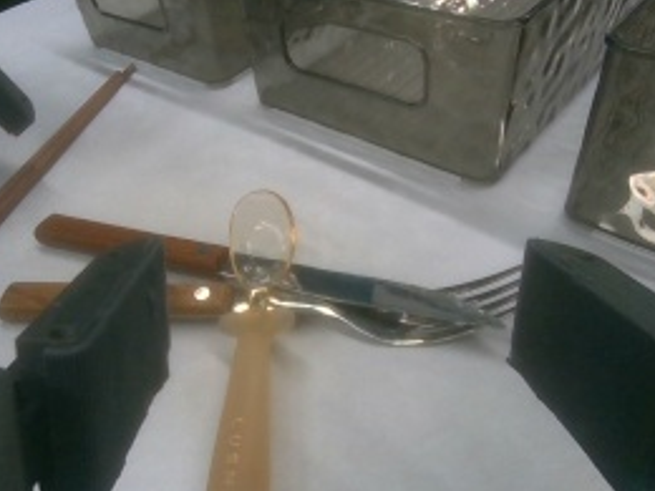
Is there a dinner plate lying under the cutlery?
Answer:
No, the cutlery is lying straight on a white surface.
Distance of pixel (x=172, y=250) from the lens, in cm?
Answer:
22.4 centimeters
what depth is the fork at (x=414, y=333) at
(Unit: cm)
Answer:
19.8 centimeters
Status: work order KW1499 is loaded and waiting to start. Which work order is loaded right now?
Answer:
Work order KW1499.
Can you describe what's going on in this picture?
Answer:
Two dark gripper fingers reach over a white surface where a knife and a fork with wooden handles lie next to a pale spoon. Smoky see-through bins stand behind them, and a thin brown stick lies off to the left.
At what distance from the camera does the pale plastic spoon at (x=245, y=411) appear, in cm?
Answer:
16.2 centimeters
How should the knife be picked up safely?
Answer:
Grip it by its wooden handle and keep clear of the blade.
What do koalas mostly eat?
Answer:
Koalas mostly eat eucalyptus leaves.
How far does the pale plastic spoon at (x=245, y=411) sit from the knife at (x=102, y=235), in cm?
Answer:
11.9 centimeters
